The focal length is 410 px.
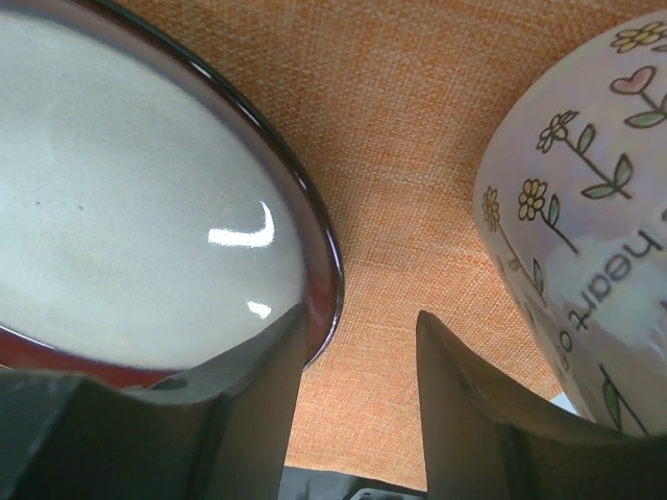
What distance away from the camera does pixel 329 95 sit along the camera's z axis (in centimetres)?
11.3

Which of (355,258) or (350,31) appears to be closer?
(350,31)

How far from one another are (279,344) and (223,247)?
0.058 meters

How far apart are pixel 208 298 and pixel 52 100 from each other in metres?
0.085

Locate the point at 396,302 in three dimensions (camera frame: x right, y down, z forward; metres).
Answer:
(0.026, 0.020, 0.169)

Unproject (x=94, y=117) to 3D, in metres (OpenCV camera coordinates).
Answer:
(-0.074, -0.043, 0.124)

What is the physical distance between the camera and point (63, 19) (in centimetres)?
10.2

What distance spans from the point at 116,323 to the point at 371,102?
0.472 feet

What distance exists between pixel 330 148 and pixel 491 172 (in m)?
0.047

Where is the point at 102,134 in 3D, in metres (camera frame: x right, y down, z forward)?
(-0.074, -0.038, 0.128)

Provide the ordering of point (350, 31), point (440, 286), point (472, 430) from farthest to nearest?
point (440, 286) > point (350, 31) > point (472, 430)

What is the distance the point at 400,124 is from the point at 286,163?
0.035 meters

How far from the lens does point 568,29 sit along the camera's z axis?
0.323ft

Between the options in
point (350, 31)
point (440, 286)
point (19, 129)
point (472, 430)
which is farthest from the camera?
point (440, 286)

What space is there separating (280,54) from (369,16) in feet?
0.080

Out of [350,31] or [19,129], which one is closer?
[350,31]

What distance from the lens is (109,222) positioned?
14.3cm

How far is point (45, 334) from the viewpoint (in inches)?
7.33

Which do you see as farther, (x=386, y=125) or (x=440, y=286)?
(x=440, y=286)

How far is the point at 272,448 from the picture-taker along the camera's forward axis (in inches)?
4.17

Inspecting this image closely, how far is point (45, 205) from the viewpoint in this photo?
5.46 inches

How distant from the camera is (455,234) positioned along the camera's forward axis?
0.143 meters

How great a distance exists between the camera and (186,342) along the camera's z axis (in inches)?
7.10
